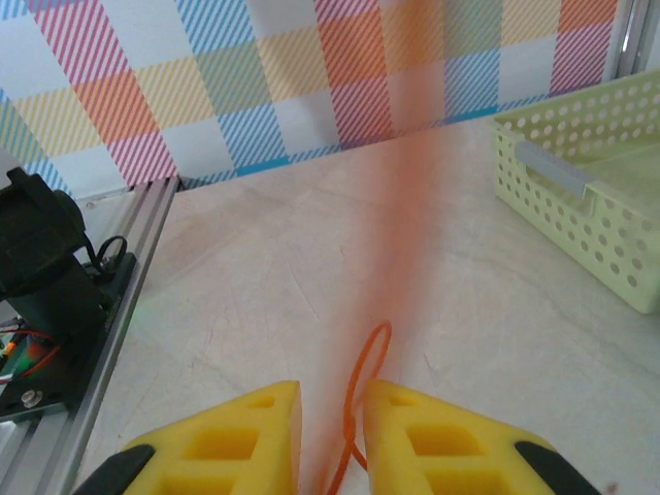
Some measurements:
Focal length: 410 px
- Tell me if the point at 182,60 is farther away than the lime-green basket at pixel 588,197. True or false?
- true
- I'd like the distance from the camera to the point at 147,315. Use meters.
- 0.382 meters
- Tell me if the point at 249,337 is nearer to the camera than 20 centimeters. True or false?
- false
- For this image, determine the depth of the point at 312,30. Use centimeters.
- 55.0 centimeters
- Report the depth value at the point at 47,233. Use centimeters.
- 31.2 centimeters
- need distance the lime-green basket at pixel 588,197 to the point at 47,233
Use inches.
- 15.6 inches
